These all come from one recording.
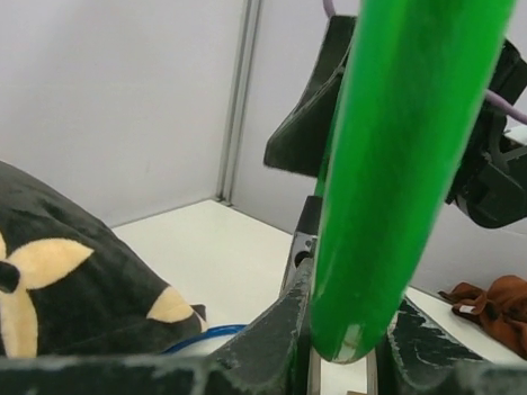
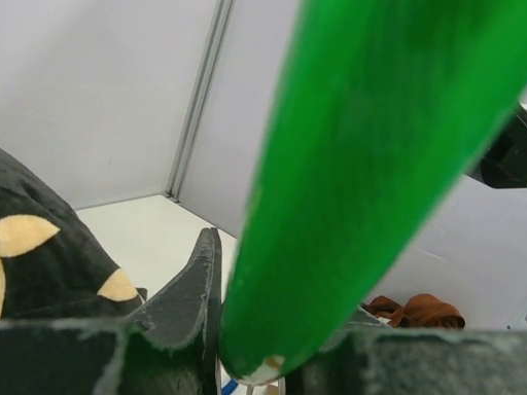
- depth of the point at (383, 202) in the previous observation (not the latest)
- around 6.4cm
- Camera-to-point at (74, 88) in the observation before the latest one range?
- around 78.3cm
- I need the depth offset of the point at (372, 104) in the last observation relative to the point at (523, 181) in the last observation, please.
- around -27.4cm
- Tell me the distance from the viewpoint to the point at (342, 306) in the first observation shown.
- around 7.9cm
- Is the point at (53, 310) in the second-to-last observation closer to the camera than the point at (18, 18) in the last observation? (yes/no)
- yes
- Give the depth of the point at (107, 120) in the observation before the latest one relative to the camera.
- around 85.0cm
